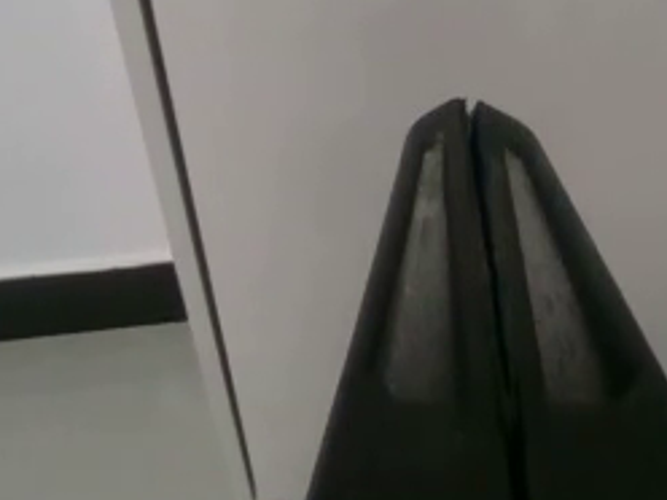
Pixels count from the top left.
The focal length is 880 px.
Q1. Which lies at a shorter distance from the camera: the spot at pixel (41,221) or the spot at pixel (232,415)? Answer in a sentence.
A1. From the camera's viewpoint, the closer of the spot at pixel (41,221) and the spot at pixel (232,415) is the spot at pixel (232,415).

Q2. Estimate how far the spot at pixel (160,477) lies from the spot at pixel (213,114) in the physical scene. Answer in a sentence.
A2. distance from the spot at pixel (213,114) to the spot at pixel (160,477) is roughly 42.4 centimetres

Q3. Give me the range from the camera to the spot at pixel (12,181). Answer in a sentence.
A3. From where the picture was taken, the spot at pixel (12,181) is about 61.8 centimetres away.

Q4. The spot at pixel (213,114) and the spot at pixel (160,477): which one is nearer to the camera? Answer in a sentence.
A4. Checking the spot at pixel (213,114) against the spot at pixel (160,477), the one with less depth is the spot at pixel (213,114).

